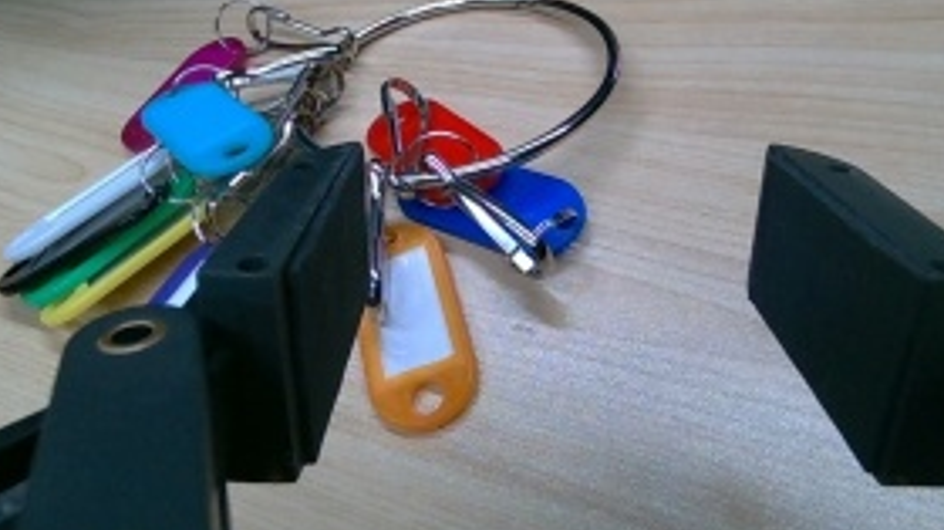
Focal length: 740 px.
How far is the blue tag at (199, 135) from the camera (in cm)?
18.5
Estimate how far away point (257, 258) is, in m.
0.073
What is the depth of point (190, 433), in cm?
5.6
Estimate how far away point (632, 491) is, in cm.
12.4
